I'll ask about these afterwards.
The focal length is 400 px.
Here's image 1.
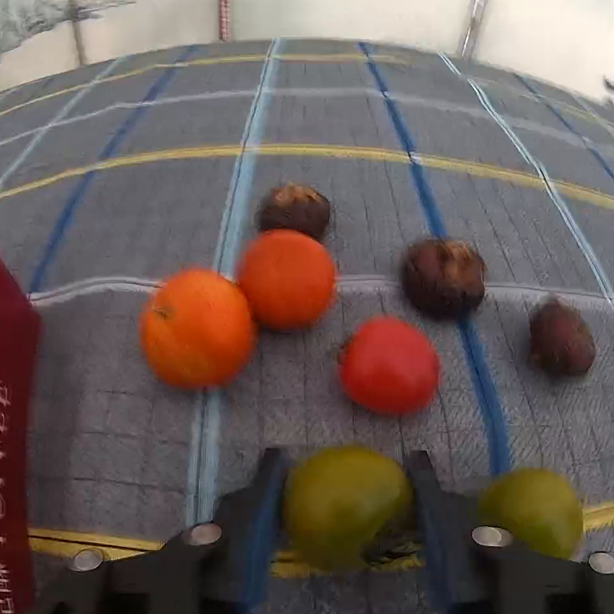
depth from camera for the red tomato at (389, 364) 12.3 cm.
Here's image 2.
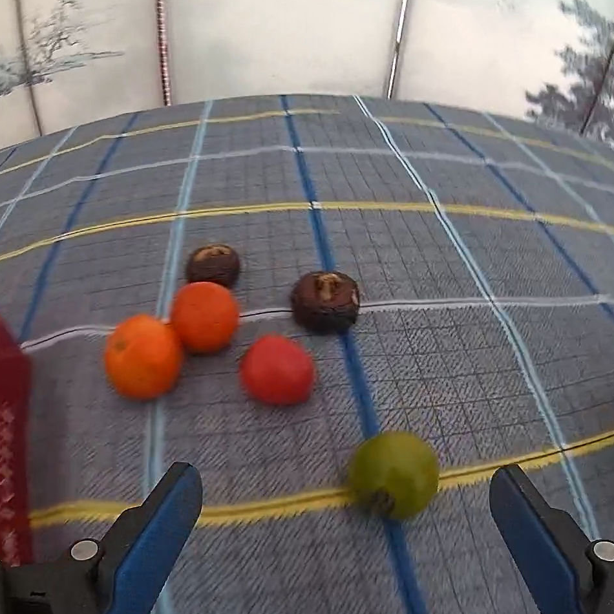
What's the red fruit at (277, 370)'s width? 3.5 cm.
